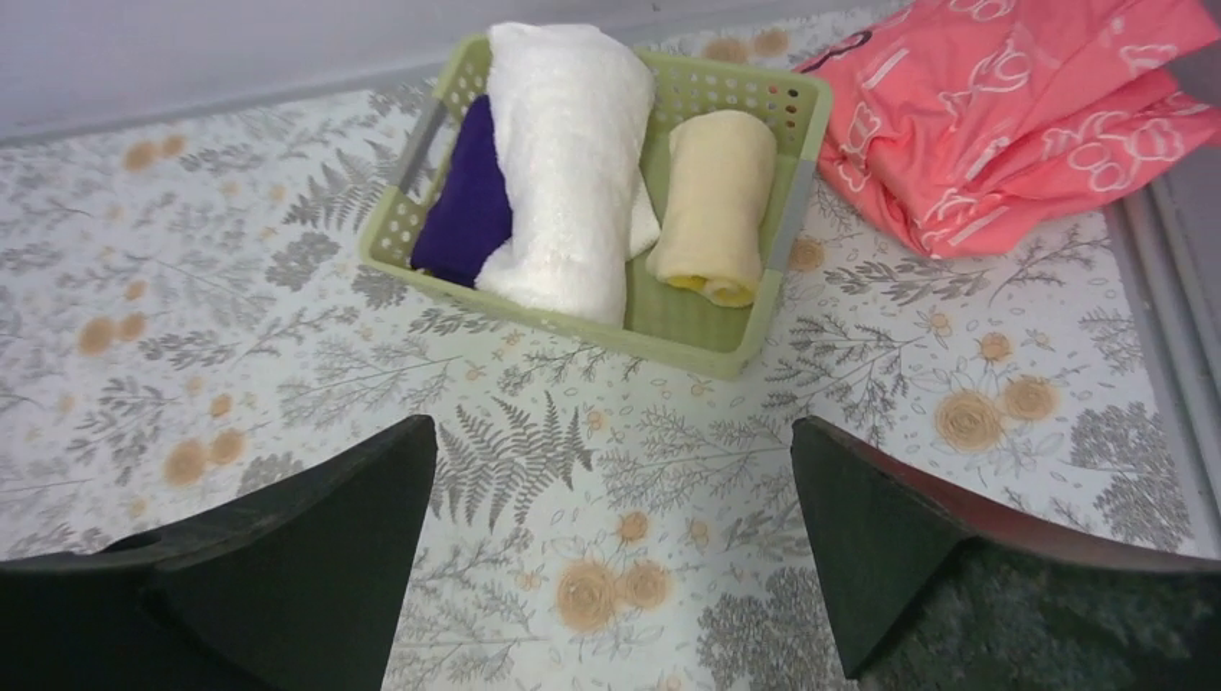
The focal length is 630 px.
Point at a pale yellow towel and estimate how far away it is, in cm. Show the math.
Position in the image: (701, 259)
Edges: (699, 293), (733, 111)
Span in pixels = √((733 - 699)² + (293 - 111)²) = 185 px
Actual span ≈ 13.0 cm
Distance = focal length × actual span / span in pixels = 630 × 13.0 / 185 = 44.3 cm
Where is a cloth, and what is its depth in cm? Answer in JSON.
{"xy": [1015, 114], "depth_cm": 38.4}
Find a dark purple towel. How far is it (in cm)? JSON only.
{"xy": [468, 223], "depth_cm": 47.0}
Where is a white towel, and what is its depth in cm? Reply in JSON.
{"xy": [570, 79], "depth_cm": 42.2}
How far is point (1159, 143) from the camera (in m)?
0.39
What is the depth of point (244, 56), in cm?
60.2
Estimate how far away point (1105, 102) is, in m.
0.39
